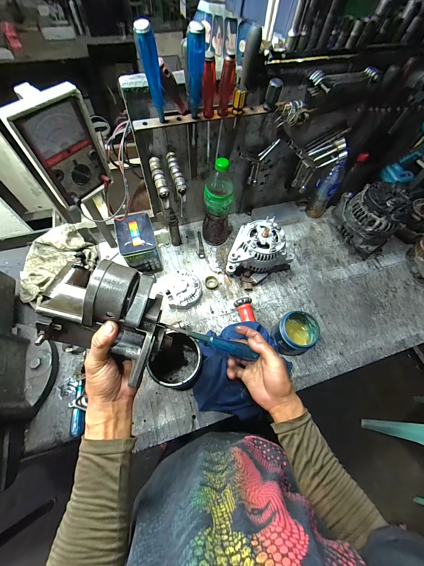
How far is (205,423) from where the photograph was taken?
0.519 m

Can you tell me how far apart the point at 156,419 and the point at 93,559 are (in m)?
0.262

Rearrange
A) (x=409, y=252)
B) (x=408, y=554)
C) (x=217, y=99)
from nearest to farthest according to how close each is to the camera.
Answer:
(x=408, y=554) → (x=217, y=99) → (x=409, y=252)

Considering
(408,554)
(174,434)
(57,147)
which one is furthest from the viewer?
(174,434)

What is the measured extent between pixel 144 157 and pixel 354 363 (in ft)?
2.419

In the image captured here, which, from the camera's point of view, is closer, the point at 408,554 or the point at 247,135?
the point at 408,554

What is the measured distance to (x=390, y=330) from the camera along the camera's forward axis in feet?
2.108

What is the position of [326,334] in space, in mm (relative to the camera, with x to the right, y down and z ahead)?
(318, 144, 625)

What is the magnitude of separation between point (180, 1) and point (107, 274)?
5.120 feet

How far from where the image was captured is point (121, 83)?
39.5 centimetres

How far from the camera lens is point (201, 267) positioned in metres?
0.697

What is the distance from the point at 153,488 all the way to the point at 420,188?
78.15 inches

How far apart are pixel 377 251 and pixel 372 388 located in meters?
1.553

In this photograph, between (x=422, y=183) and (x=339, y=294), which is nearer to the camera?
(x=339, y=294)

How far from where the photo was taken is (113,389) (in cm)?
30.5

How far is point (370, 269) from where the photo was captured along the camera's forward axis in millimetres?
735

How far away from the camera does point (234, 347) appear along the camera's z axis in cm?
41.4

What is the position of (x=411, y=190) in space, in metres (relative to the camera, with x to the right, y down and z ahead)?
(1.293, -0.597, 1.459)

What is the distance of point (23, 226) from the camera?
0.804 metres

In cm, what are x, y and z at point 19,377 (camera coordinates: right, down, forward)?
(-44.2, 21.7, 51.5)

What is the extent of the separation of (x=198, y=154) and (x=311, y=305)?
1.687 ft

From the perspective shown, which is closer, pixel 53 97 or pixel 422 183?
pixel 53 97

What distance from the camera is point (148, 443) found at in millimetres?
494
